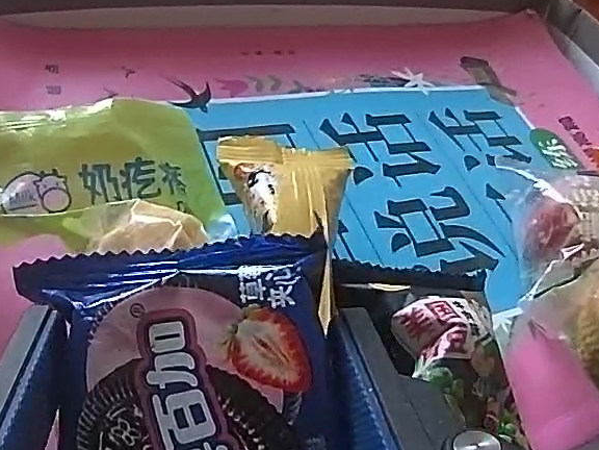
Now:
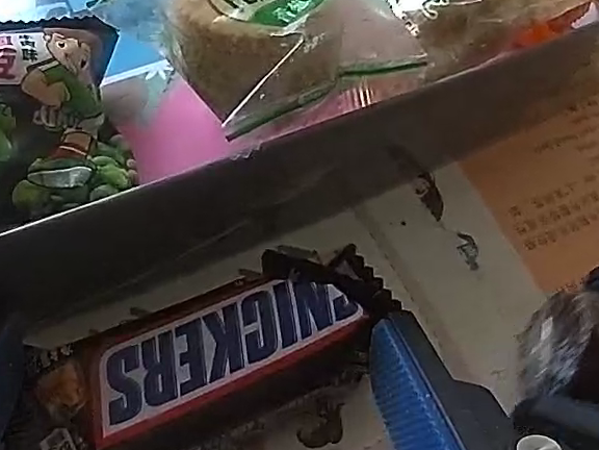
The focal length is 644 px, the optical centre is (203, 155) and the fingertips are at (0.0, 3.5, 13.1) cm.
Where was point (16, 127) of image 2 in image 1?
[463, 400]
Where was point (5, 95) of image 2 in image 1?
[458, 369]
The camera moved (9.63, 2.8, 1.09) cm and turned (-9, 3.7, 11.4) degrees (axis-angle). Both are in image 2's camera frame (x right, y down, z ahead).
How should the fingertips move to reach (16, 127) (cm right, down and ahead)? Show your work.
Match in image 1: (463, 400)
Lens distortion: too large to triangulate
Estimated depth ≈ 12.8 cm
Right of the camera = (x - centre x) * depth / focal length = (16 - 203) * 12.8 / 644 = -3.7 cm
Down from the camera = (y - centre y) * depth / focal length = (127 - 155) * 12.8 / 644 = -0.6 cm
From the fingertips = (right, down, depth) - fingertips = (-3.7, -0.6, 12.8) - (0.0, 3.5, 13.1) = (-3.7, -4.1, -0.3) cm
Would closing now pinch that exact spot? no
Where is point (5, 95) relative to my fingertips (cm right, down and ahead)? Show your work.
Match in image 1: (458, 369)
Lens distortion: too large to triangulate
Estimated depth ≈ 12.9 cm
Right of the camera ≈ -4.1 cm
Down from the camera ≈ -1.3 cm
From the fingertips = (right, down, depth) - fingertips = (-4.1, -1.3, 12.9) - (0.0, 3.5, 13.1) = (-4.1, -4.8, -0.2) cm
Would closing now pinch that exact spot? no
